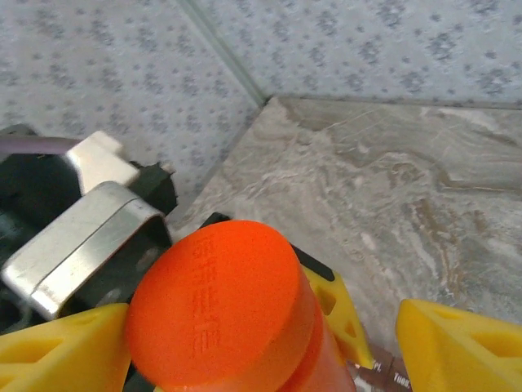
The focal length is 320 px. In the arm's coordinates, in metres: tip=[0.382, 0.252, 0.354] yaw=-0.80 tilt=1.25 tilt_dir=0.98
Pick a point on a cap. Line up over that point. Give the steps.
Cap: pixel (213, 295)
Spot straight below the gripper: (265, 317)
Gap right in the picture ≈ -0.002 m
Gap up in the picture ≈ -0.002 m
Picture right, in the arm's axes = (cos(yaw), sin(yaw)) = (cos(-0.80), sin(-0.80)) = (0.697, -0.717)
Picture up, in the arm's axes = (-sin(yaw), cos(yaw)) = (0.717, 0.697)
Move = gap right · picture right + gap up · picture up = -0.002 · (0.697, -0.717) + (-0.002) · (0.717, 0.697) = (-0.003, 0.000) m
Target = tip + move = (0.382, 0.252) + (-0.003, 0.000) = (0.379, 0.252) m
Distance to move = √((-0.003)² + 0.000²) = 0.003 m
Lined up to begin with (within 0.02 m)? 0.003 < 0.02, so yes
